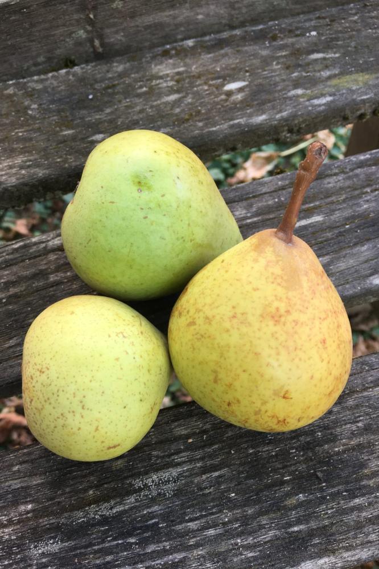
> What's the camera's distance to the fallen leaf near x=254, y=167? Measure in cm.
The depth is 50.1 centimetres.
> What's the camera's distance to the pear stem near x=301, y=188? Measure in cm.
Its depth is about 26.3 centimetres.
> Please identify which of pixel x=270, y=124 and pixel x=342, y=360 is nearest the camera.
Pixel x=342, y=360 sits closer.
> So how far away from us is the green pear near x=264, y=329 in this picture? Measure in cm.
Roughly 25.7 centimetres.
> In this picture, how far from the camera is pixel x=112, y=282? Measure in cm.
It's roughly 28.3 centimetres from the lens.
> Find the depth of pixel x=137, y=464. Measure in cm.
Close to 30.1 centimetres.
